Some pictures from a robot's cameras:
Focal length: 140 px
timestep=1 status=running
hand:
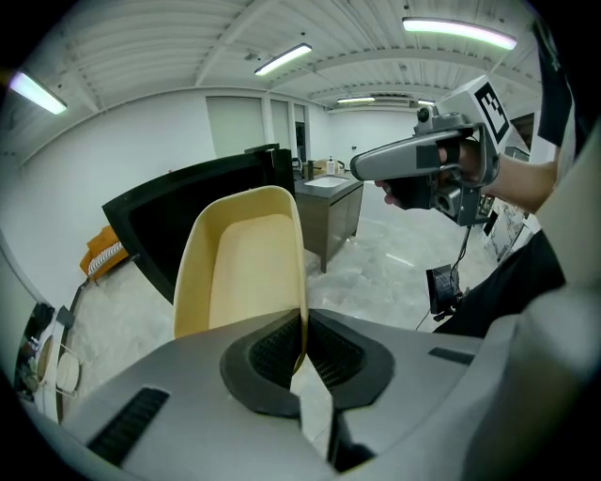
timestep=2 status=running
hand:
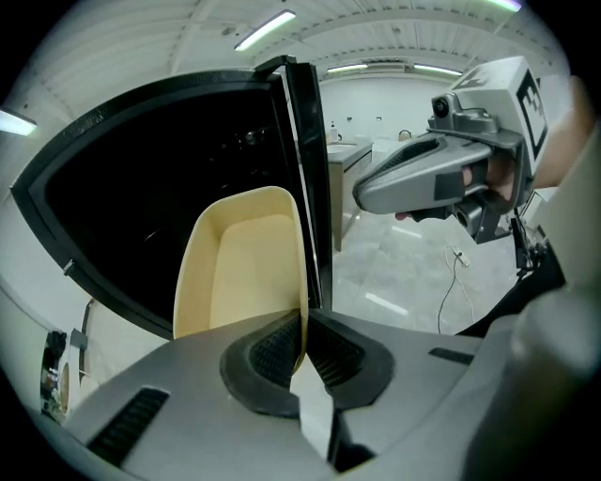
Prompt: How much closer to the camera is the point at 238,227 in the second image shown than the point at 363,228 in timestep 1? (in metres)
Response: 1.79 m

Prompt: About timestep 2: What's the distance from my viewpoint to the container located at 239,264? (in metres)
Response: Around 0.15 m

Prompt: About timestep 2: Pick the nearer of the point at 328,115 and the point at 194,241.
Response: The point at 194,241

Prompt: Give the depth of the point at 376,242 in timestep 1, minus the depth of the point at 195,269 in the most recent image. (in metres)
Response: 1.56 m

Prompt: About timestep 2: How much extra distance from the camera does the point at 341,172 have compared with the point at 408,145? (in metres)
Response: Around 0.66 m

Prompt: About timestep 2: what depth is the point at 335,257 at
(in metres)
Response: Around 1.18 m

